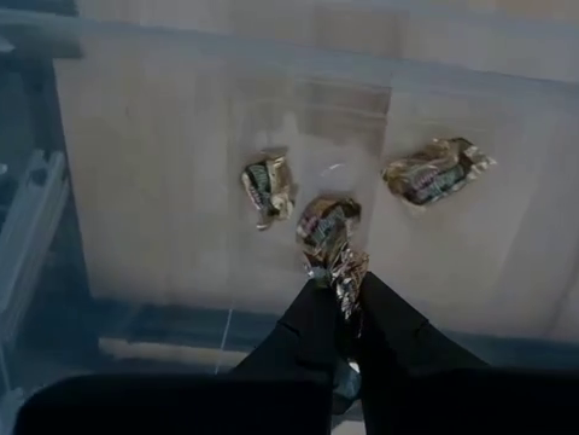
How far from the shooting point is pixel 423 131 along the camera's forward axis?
8.76 inches

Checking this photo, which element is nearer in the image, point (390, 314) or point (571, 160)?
point (390, 314)

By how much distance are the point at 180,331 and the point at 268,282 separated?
75 mm

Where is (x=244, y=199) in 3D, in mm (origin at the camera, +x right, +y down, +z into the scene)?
(-28, -11, 250)

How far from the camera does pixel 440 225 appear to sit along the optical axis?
0.244 metres

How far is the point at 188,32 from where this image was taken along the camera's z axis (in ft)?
0.700

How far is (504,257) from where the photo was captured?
24.9 cm

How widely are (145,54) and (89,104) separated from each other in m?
0.047

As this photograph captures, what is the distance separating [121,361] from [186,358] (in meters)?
0.053

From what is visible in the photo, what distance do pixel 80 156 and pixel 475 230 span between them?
0.253 metres

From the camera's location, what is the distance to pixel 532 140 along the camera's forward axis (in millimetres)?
219

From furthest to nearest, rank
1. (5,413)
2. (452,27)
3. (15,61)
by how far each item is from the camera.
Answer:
(15,61) > (452,27) > (5,413)

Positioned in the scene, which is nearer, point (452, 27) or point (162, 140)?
point (452, 27)

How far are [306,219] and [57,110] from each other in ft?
0.542

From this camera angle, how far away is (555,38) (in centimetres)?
19.8

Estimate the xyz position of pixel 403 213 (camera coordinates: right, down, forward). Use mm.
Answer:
(71, -3, 244)

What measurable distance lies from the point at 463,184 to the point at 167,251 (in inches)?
7.60

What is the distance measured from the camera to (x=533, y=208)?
0.768ft

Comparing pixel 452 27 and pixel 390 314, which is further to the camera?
pixel 452 27

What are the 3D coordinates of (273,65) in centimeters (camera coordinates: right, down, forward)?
(-0.9, -8.3, 21.7)

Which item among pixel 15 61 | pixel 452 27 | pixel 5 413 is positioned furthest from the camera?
pixel 15 61

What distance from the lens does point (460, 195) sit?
23.5cm

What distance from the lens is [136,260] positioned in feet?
0.904
